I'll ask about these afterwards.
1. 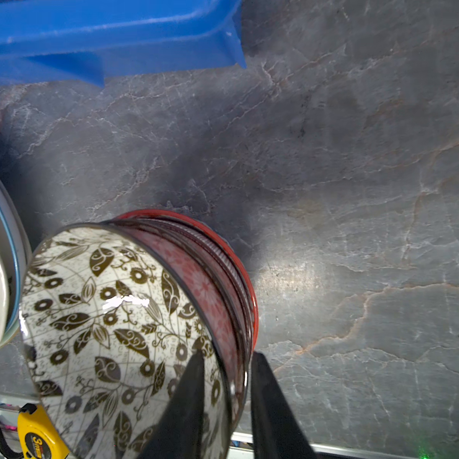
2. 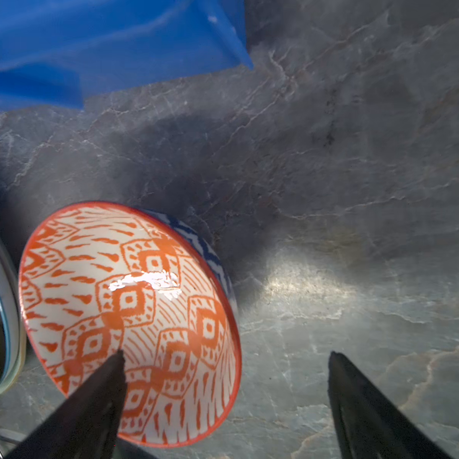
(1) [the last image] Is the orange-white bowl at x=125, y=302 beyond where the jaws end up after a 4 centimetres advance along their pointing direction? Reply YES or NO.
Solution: YES
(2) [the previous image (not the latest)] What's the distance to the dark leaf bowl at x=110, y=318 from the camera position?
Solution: 15.3 centimetres
